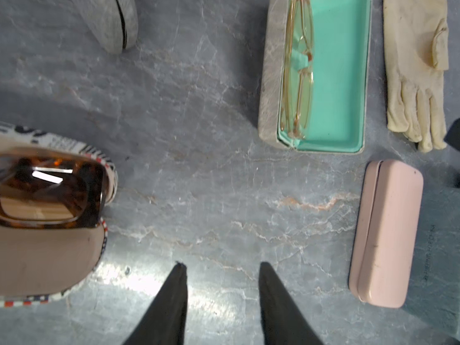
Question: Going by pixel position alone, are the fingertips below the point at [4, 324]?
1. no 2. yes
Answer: 1

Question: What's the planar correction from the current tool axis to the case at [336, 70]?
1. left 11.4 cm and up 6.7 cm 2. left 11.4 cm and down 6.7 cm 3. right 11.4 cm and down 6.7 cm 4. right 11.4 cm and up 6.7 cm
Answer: 4

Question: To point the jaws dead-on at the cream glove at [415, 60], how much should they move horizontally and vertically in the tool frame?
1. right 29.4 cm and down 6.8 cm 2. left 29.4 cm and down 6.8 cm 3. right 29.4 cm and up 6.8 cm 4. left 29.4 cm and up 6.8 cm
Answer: 3

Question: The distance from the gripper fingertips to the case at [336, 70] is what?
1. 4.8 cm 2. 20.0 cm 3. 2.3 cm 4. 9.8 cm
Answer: 2

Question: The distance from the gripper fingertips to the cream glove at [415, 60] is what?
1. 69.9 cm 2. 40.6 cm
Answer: 2

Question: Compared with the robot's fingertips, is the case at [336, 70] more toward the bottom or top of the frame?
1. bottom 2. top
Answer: 2

